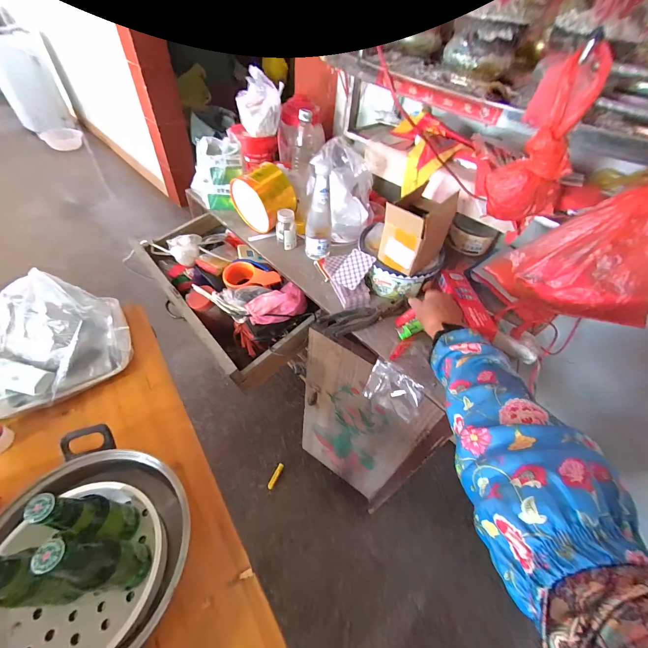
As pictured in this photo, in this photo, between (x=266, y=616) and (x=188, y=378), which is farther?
(x=188, y=378)

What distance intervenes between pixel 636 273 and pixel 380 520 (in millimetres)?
1121

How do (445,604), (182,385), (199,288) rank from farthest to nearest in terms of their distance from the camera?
(182,385) → (445,604) → (199,288)

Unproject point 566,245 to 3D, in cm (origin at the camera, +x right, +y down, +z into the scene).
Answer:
(34.4, -11.1, 42.0)

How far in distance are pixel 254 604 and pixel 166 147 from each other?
2.626 metres

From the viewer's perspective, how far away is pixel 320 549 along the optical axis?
1.073m

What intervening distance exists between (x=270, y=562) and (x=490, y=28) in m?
1.440

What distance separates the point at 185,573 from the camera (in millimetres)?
432

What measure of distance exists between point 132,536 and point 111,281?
1.581 metres

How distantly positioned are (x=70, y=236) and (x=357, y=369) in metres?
2.441

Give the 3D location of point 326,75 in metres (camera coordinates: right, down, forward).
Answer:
(0.008, -0.761, 0.908)

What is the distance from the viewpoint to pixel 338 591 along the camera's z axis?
1.009 meters

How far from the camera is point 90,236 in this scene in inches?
80.83

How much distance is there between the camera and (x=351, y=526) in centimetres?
112.1

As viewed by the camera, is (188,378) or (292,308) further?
(188,378)

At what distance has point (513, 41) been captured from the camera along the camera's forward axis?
404mm

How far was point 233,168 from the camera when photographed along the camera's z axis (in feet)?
2.451

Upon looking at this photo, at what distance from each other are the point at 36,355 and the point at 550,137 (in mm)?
901

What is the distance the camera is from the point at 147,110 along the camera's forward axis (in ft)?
6.595

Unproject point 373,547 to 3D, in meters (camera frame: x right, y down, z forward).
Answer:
(0.183, 0.820, 1.084)

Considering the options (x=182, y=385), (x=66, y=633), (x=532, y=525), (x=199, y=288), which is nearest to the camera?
(x=532, y=525)

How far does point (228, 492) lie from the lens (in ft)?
3.775
